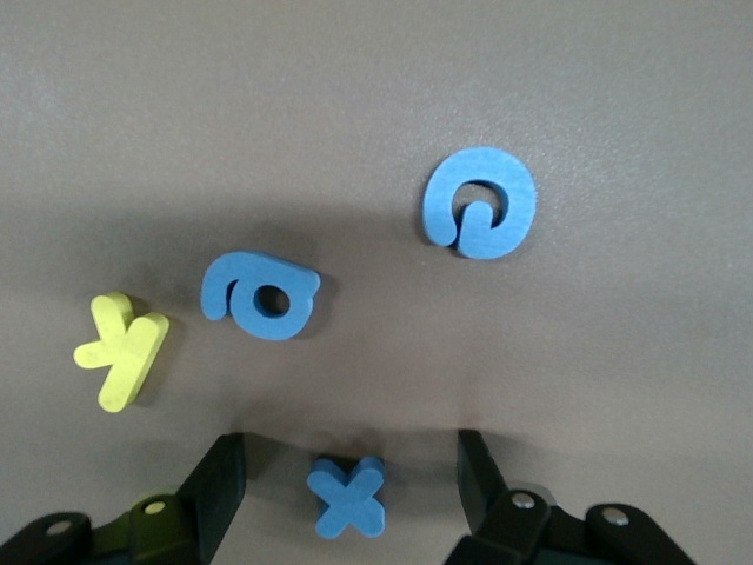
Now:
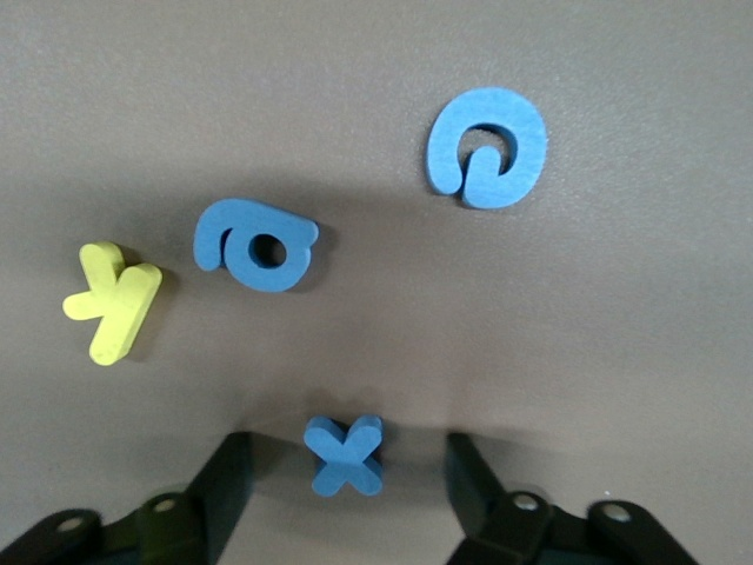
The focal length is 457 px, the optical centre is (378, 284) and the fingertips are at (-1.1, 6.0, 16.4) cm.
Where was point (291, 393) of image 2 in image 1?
[294, 435]
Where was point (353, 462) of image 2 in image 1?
[356, 503]
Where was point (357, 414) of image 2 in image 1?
[359, 456]
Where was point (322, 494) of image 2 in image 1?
[326, 537]
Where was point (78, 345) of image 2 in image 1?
[87, 391]
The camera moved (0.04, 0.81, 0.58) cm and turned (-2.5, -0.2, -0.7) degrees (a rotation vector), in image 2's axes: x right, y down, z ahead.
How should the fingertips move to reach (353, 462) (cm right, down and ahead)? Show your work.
Match in image 1: (356, 503)
Lens distortion: small
Without the rotation = (356, 503) rotated by (2.5, 0.2, 0.7) degrees = (356, 479)
Parallax in y = 479 - 462 = 17 px
Pixels from centre = 479 - 284 = 195 px
Depth = (focal length * move down - pixels from centre * move ahead) / parallax = (457 * 0.81 - 195 * 0.58) / 17 = (370.17 - 113.1) / 17 = 257.07 / 17 = 15.1 cm
Right of the camera = (x - centre x) * depth / focal length = (353 - 378) * 15.1 / 457 = -0.8 cm
Down from the camera = (y - centre y) * depth / focal length = (462 - 284) * 15.1 / 457 = 5.9 cm
From the fingertips = (right, down, depth) - fingertips = (-0.8, 5.9, 15.1) - (-1.1, 6.0, 16.4) = (0.3, -0.1, -1.3) cm
Between the fingers? yes
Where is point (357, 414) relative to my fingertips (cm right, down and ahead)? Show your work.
Match in image 1: (359, 456)
Lens distortion: small
Without the rotation = (359, 456) rotated by (2.5, 0.2, 0.7) degrees = (359, 433)
Parallax in y = 433 - 414 = 19 px
Pixels from centre = 433 - 284 = 149 px
Depth = (focal length * move down - pixels from centre * move ahead) / parallax = (457 * 0.81 - 149 * 0.58) / 19 = (370.17 - 86.42) / 19 = 283.75 / 19 = 14.9 cm
Right of the camera = (x - centre x) * depth / focal length = (357 - 378) * 14.9 / 457 = -0.7 cm
Down from the camera = (y - centre y) * depth / focal length = (414 - 284) * 14.9 / 457 = 4.2 cm
From the fingertips = (right, down, depth) - fingertips = (-0.7, 4.2, 14.9) - (-1.1, 6.0, 16.4) = (0.4, -1.8, -1.5) cm
Between the fingers? no
